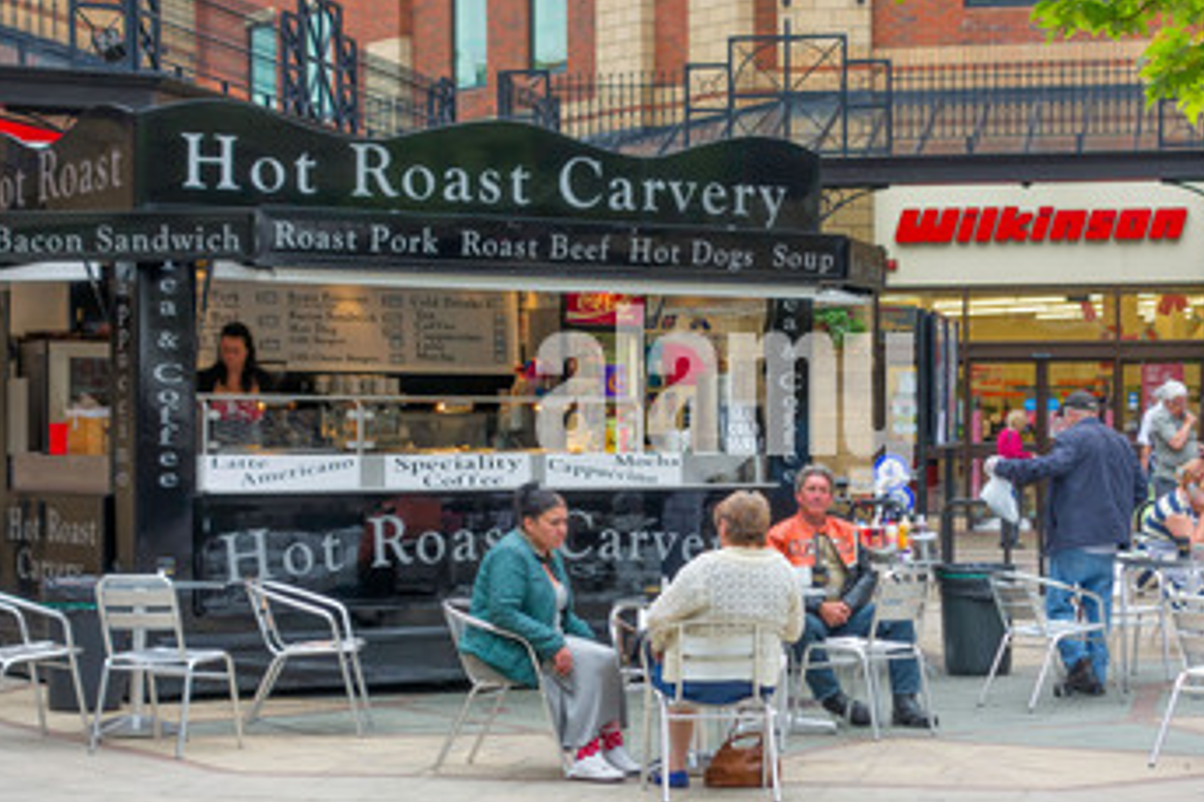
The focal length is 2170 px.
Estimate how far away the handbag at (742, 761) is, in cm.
941.4
